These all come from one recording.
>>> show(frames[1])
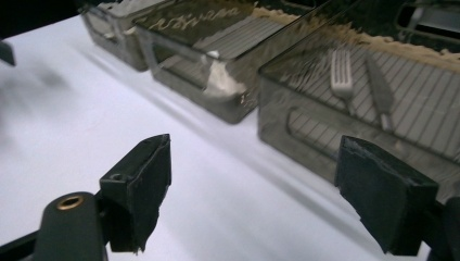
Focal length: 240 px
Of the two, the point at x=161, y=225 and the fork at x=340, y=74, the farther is the fork at x=340, y=74.
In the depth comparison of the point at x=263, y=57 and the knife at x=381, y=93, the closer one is the point at x=263, y=57.
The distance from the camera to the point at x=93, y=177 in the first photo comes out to 21.8 centimeters.
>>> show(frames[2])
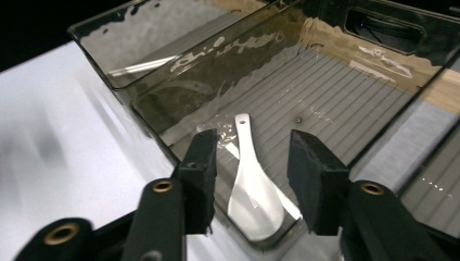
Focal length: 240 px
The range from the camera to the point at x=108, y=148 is 26.4 centimeters.
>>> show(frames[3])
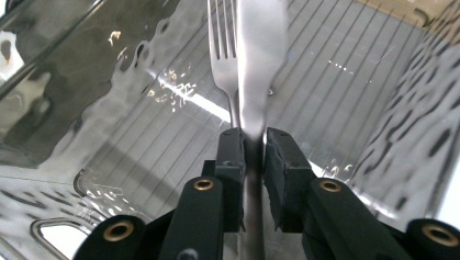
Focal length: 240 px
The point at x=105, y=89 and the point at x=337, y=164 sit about 15.0 centimeters from each other.
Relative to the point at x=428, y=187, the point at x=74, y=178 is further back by 7.1 centimeters.
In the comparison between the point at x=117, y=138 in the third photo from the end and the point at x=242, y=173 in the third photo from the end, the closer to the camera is the point at x=242, y=173 in the third photo from the end.
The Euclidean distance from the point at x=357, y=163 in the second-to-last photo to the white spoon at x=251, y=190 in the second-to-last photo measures 9.1 centimeters.
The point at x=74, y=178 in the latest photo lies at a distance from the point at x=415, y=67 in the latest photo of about 23.9 centimeters.
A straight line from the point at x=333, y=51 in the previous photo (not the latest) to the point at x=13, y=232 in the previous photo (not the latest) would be 39.9 centimeters long.
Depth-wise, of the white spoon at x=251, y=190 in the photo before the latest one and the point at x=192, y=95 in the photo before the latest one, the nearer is the white spoon at x=251, y=190 in the photo before the latest one.
